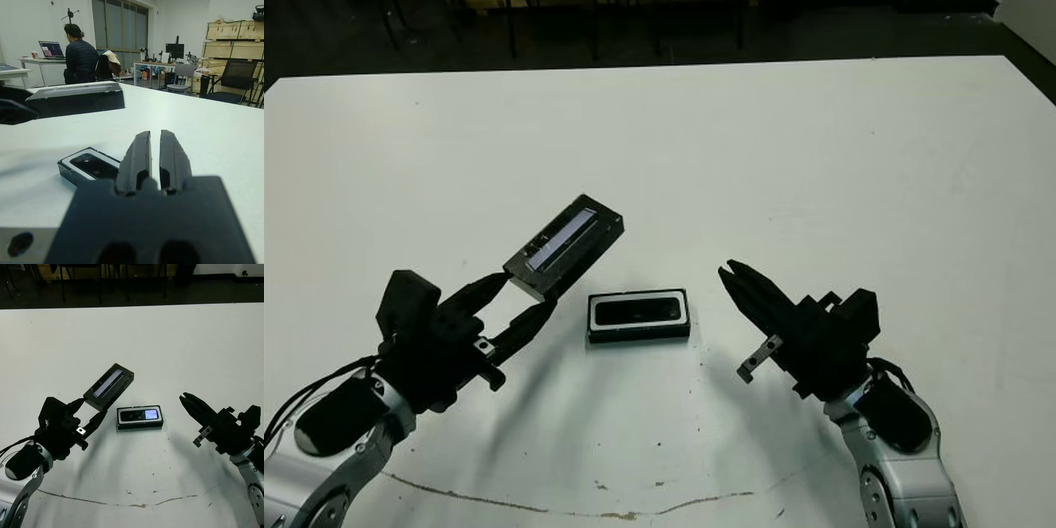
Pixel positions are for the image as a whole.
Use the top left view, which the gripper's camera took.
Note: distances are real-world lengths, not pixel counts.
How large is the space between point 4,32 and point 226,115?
401.1cm

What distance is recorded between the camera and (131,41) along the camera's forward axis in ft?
16.518

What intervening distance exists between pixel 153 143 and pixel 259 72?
292.1cm

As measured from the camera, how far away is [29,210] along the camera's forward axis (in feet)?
0.588

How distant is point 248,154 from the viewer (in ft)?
0.865

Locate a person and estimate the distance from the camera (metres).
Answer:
(80, 55), 2.292 metres

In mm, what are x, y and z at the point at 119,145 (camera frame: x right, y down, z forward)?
(-23, 25, 301)

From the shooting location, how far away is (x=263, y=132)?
0.345 meters

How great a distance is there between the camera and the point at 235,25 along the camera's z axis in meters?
2.498

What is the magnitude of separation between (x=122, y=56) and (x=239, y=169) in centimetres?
529.4

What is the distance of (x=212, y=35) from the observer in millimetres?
2847

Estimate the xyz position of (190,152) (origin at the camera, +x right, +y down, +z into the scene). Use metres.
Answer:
(0.101, 0.036, 0.272)

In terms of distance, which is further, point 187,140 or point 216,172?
point 187,140

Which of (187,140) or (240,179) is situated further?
(187,140)

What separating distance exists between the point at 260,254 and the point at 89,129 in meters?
0.334

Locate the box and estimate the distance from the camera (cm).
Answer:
(70, 168), 20.6 cm

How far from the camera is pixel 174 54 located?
3686mm

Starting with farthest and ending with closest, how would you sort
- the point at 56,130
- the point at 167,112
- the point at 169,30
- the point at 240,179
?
the point at 169,30 → the point at 167,112 → the point at 56,130 → the point at 240,179

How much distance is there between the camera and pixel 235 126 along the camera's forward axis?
0.375 m
